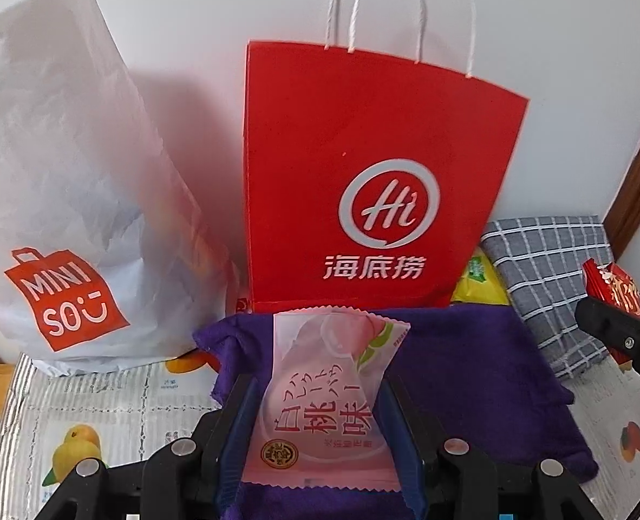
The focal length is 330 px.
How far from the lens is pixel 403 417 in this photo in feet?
0.26

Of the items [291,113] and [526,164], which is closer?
[291,113]

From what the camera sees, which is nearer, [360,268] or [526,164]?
[360,268]

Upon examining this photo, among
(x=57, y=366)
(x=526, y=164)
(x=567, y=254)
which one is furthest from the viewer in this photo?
(x=567, y=254)

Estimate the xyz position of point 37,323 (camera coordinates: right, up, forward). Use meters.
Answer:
(-0.238, -0.044, 0.202)

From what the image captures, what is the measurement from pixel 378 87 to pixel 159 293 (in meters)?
0.21

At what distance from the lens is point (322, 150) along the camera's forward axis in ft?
0.72

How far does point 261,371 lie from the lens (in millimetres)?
291

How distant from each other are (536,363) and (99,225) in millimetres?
420

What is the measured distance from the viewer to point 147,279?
21.4cm

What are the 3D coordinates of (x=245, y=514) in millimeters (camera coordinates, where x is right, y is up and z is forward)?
(-50, -165, 168)

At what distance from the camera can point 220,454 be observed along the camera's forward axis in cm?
6.5

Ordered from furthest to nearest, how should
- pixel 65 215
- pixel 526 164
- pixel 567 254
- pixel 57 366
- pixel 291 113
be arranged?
1. pixel 567 254
2. pixel 526 164
3. pixel 57 366
4. pixel 291 113
5. pixel 65 215

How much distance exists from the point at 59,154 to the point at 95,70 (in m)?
0.06

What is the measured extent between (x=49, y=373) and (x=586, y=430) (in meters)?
0.60

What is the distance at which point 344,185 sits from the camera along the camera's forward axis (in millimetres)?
241

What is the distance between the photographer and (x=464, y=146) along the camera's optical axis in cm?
23.5

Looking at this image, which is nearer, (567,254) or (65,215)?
(65,215)

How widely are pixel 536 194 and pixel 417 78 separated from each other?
33.9cm

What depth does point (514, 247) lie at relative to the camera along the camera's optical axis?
15.44 inches

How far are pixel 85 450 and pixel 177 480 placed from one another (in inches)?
10.05

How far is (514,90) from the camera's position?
12.29 inches

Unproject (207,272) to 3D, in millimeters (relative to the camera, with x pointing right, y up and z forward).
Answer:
(-98, -9, 278)
